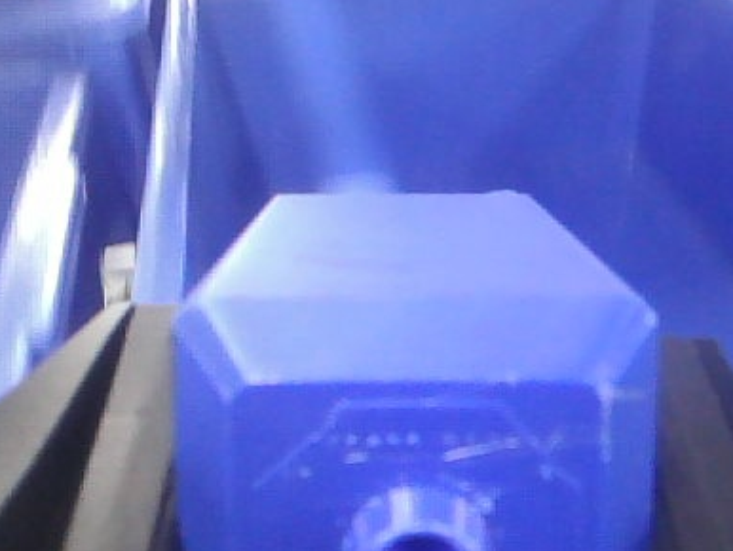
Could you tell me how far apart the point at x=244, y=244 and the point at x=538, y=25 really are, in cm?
about 59.5 cm

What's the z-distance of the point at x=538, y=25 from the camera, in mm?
about 655 mm

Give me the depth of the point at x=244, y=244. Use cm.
about 10.4 cm

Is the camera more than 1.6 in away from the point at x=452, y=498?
yes

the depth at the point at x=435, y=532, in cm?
about 7.5 cm

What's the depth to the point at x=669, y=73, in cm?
about 64.4 cm

